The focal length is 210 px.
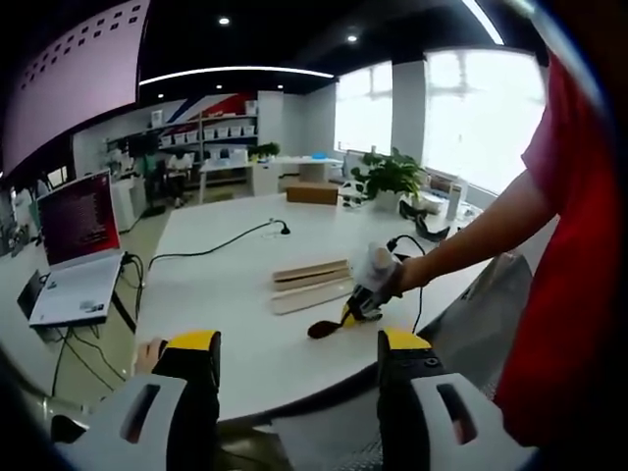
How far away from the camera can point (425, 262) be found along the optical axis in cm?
31.3

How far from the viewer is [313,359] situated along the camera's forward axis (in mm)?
345

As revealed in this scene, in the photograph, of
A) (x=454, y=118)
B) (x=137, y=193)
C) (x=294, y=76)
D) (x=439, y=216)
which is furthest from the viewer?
(x=294, y=76)

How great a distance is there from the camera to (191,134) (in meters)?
4.612

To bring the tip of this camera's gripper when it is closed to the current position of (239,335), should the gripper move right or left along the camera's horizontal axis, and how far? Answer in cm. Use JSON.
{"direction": "left", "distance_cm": 14.2}

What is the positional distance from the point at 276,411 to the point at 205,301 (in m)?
0.325

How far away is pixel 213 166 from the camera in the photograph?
307.4 centimetres

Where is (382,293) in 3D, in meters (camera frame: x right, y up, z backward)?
(0.129, -0.099, -0.336)

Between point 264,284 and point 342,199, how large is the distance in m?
0.846

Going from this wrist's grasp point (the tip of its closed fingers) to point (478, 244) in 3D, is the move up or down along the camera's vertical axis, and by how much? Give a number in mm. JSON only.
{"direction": "up", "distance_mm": 38}

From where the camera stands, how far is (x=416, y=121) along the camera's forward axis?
236.4 centimetres

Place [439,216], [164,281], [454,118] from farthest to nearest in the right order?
1. [454,118]
2. [439,216]
3. [164,281]

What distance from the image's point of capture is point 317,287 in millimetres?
543

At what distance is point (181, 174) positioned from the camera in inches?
149.56

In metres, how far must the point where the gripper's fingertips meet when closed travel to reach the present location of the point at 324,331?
0.313

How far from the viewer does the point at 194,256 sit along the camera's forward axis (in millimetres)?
649

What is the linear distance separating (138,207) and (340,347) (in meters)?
4.545

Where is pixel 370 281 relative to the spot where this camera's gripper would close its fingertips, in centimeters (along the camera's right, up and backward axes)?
(10.2, -2.0, -19.2)

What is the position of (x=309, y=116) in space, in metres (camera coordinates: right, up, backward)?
(0.043, 3.566, -5.384)

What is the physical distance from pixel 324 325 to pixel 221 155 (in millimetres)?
5740

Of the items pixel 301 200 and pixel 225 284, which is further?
pixel 301 200

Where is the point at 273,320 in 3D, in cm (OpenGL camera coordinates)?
(-7.8, -18.6, -43.4)

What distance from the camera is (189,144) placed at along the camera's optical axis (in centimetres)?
468.8

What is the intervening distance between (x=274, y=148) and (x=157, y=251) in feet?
10.727

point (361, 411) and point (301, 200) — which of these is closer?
point (361, 411)

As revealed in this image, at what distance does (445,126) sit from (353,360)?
2.955 meters

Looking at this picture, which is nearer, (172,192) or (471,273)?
(471,273)
